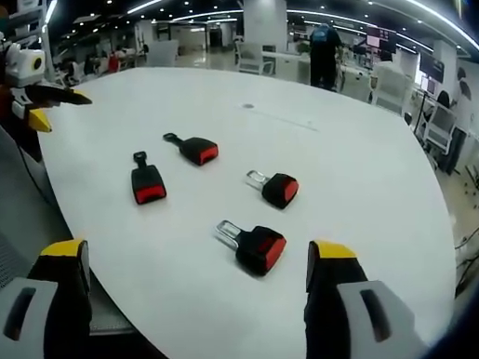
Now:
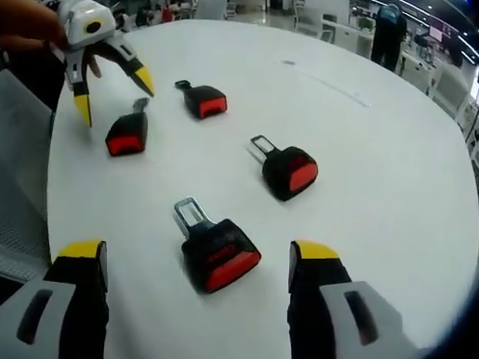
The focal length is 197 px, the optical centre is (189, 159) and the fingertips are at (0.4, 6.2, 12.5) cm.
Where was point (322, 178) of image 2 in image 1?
[300, 190]
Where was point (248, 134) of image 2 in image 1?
[242, 171]
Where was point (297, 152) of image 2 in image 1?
[282, 176]
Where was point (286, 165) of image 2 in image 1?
[279, 185]
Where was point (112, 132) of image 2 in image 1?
[135, 184]
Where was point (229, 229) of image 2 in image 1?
[264, 229]
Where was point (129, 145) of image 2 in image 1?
[154, 193]
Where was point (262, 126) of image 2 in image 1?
[248, 163]
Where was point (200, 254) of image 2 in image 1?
[251, 250]
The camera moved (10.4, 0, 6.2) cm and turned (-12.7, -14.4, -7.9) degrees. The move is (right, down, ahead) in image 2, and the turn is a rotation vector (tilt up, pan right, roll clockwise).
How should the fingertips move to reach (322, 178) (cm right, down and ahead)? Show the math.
Same point in image 1: (300, 190)
Lens distortion: large, but it has little effect on this depth
With the camera's turn undone = (300, 190) rotated by (12.7, 14.4, 7.9) degrees = (371, 169)
Parallax in x = 371 - 322 = 49 px
Pixels from centre = 371 - 189 = 182 px
Depth = (focal length * move right - pixels from centre * move ahead) / parallax = (197 * 10.4 - 182 * 6.2) / 49 = (2048.8 - 1128.4) / 49 = 920.4 / 49 = 18.8 cm
Right of the camera ~ 15.1 cm
Down from the camera ~ 2.1 cm
From the fingertips = (right, down, depth) - fingertips = (15.1, 2.1, 18.8) - (0.4, 6.2, 12.5) = (14.7, -4.1, 6.3) cm
Between the fingers? no
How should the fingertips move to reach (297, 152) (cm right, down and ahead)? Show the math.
Same point in image 1: (282, 176)
Lens distortion: large, but it has little effect on this depth
With the camera's turn undone = (282, 176) rotated by (12.7, 14.4, 7.9) degrees = (351, 150)
Parallax in x = 351 - 297 = 54 px
Pixels from centre = 351 - 189 = 162 px
Depth = (focal length * move right - pixels from centre * move ahead) / parallax = (197 * 10.4 - 162 * 6.2) / 54 = (2048.8 - 1004.4) / 54 = 1044.4 / 54 = 19.3 cm
Right of the camera ~ 11.7 cm
Down from the camera ~ -0.7 cm
From the fingertips = (right, down, depth) - fingertips = (11.7, -0.7, 19.3) - (0.4, 6.2, 12.5) = (11.3, -6.9, 6.8) cm
Between the fingers? no
